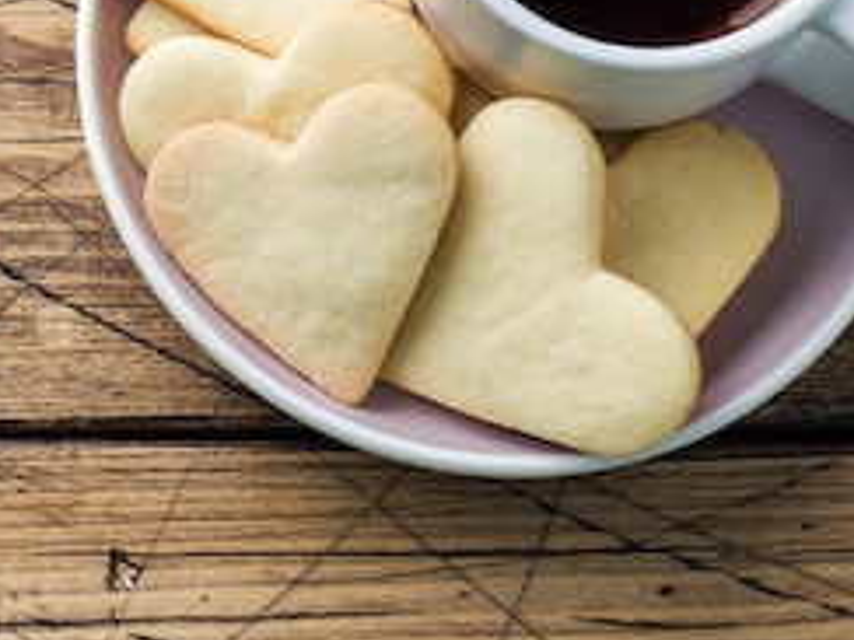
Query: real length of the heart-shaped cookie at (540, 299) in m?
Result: I'd say 0.064 m.
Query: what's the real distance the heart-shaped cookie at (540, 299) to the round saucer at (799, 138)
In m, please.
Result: It comes to 0.063 m.
